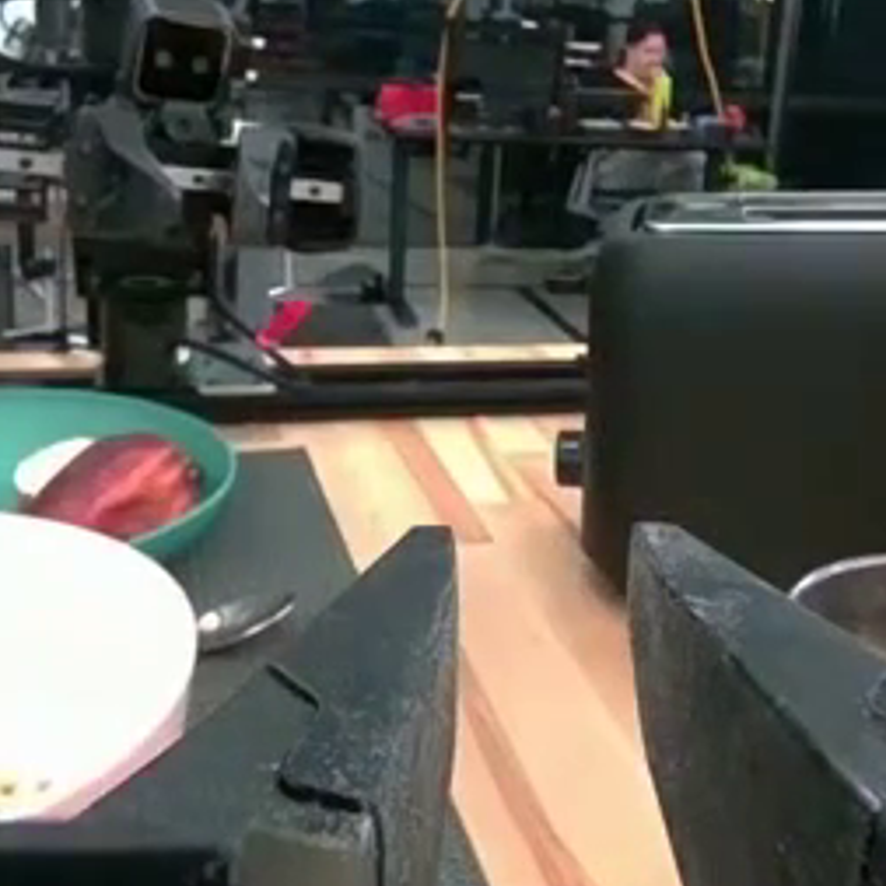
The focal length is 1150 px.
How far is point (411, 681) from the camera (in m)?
0.075
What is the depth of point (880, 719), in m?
0.069
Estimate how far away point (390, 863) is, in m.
0.063
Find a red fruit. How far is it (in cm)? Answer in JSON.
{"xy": [120, 492], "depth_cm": 49.3}
